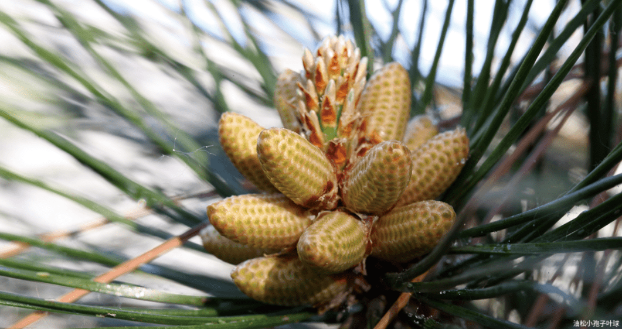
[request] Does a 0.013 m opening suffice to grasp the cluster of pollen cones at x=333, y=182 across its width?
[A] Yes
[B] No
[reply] B
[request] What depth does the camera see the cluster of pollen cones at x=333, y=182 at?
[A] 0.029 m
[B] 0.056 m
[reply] B
